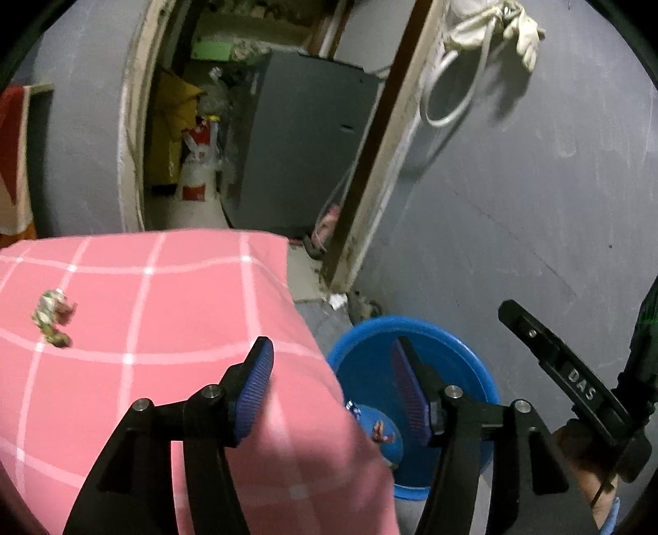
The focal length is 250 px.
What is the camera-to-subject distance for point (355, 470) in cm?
12.7

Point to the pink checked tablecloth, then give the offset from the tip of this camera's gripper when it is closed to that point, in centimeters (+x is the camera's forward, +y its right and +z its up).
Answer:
(143,313), offset (4.1, -16.0, 0.4)

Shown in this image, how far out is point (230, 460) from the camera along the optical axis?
10.9 cm

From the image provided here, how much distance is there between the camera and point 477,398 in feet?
1.01

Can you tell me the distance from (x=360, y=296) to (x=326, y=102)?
800mm

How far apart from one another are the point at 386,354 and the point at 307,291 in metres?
0.62

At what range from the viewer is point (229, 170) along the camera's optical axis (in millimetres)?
1099

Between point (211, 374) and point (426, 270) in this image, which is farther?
point (426, 270)

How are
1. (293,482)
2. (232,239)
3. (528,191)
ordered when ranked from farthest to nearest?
(528,191) > (232,239) > (293,482)

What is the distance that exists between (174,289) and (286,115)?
0.84 meters

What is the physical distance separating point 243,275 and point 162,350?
10.1 cm

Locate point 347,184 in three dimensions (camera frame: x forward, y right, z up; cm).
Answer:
(108.9, 7.4, 41.8)

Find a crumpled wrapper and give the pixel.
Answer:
(51,314)

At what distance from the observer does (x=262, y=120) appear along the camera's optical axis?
0.76 m

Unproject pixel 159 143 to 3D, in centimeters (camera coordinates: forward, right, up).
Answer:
(100.6, -94.7, 74.0)

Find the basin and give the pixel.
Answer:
(444,341)

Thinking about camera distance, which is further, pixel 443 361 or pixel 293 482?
pixel 443 361

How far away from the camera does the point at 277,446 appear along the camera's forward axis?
0.402 feet

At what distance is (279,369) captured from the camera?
16.1cm

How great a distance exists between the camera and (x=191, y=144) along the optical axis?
3.606ft
